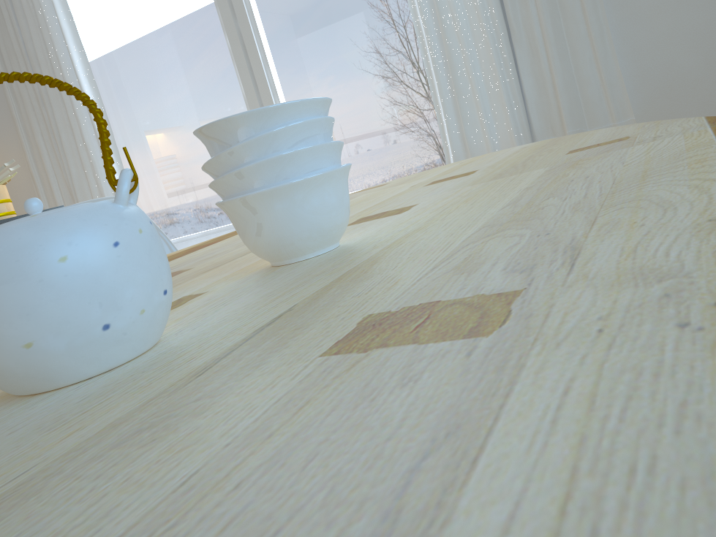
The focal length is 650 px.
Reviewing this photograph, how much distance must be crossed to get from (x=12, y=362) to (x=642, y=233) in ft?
1.25

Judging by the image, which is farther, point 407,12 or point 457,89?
point 407,12

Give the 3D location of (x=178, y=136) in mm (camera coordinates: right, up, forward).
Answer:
(-1020, 750, 3631)

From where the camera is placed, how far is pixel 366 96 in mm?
3077

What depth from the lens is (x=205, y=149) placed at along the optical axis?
3576mm

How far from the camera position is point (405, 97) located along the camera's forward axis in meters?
3.00

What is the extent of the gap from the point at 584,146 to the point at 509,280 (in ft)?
2.44

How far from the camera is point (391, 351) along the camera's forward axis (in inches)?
11.7

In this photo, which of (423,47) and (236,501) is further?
(423,47)

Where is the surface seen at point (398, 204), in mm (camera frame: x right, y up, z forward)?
(61, 95, 958)

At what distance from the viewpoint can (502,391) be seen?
22 centimetres

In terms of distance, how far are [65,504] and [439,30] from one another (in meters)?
2.74

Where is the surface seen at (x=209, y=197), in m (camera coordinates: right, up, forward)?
(-0.84, 0.40, 3.66)

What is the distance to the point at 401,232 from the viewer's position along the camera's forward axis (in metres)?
0.66

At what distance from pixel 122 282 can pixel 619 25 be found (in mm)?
2531

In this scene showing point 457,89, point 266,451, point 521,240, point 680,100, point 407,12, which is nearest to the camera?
point 266,451

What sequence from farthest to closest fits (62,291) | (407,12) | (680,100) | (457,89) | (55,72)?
(55,72), (407,12), (457,89), (680,100), (62,291)

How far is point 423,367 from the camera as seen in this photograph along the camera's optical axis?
0.26 m

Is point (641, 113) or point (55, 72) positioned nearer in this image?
point (641, 113)

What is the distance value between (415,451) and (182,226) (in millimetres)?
3767

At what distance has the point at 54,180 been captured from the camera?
390 centimetres

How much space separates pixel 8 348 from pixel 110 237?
9 cm

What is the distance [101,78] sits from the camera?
12.3 feet
